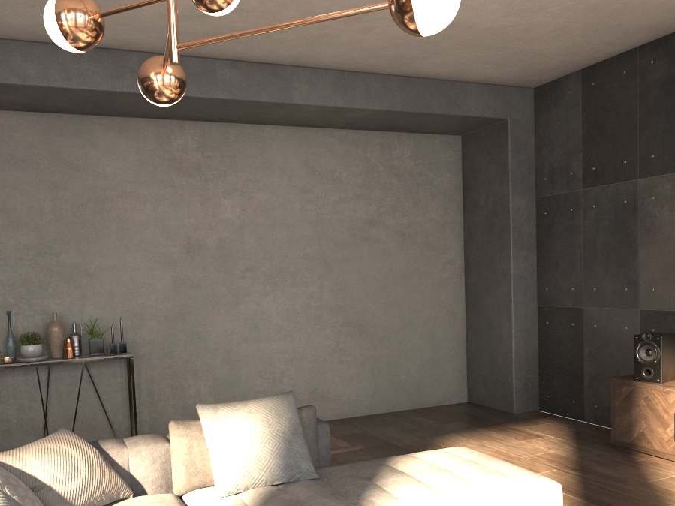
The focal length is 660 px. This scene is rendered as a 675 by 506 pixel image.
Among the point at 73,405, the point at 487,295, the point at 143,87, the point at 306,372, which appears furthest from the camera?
the point at 487,295

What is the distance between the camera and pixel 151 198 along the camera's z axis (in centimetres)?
563

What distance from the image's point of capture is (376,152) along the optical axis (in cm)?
655

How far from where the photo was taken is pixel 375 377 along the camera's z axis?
6.44 metres

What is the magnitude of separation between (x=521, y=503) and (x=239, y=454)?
136cm

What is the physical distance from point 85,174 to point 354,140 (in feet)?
8.08

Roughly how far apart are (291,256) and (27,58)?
2.64 metres

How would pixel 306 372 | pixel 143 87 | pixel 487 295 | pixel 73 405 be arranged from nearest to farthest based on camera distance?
pixel 143 87 → pixel 73 405 → pixel 306 372 → pixel 487 295

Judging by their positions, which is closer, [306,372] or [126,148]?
[126,148]

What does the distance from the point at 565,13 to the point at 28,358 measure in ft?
14.8

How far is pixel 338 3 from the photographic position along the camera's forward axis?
4274 millimetres

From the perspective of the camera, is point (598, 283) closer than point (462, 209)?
Yes

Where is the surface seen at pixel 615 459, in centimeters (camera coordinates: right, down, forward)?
(198, 147, 465)

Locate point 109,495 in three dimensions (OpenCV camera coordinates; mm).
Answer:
(-1029, 1091, 2881)

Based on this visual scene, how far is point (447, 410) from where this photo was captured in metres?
6.50

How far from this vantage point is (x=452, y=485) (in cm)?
307

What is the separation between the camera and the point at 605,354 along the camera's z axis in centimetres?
560

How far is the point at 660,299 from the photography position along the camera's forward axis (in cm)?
513

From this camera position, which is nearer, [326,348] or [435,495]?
[435,495]

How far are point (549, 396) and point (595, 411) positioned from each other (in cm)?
57

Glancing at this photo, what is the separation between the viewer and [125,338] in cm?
548

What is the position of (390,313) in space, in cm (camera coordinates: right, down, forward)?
(52, 60, 654)

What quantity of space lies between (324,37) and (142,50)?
132 centimetres
